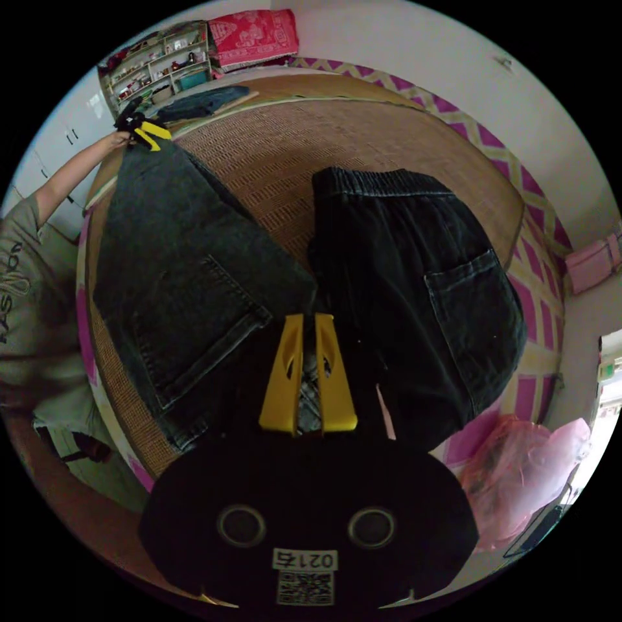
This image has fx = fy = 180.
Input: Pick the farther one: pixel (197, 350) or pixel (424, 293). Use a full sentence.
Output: Seen from the camera, of pixel (197, 350) and pixel (424, 293) the further one is pixel (197, 350).
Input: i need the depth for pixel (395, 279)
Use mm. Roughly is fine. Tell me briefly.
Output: The camera's distance to pixel (395, 279) comes out to 191 mm.
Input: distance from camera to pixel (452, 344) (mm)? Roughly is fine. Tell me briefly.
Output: In camera coordinates, pixel (452, 344) has a depth of 174 mm.
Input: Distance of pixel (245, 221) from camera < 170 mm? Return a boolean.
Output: False
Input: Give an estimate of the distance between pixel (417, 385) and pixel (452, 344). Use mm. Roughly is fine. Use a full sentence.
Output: Pixel (452, 344) lies at a distance from pixel (417, 385) of about 64 mm.
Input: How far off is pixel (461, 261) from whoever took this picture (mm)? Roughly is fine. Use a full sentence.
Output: From where the picture was taken, pixel (461, 261) is about 202 mm away.
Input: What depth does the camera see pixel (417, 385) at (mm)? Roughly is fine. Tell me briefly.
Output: Pixel (417, 385) lies at roughly 186 mm from the camera.
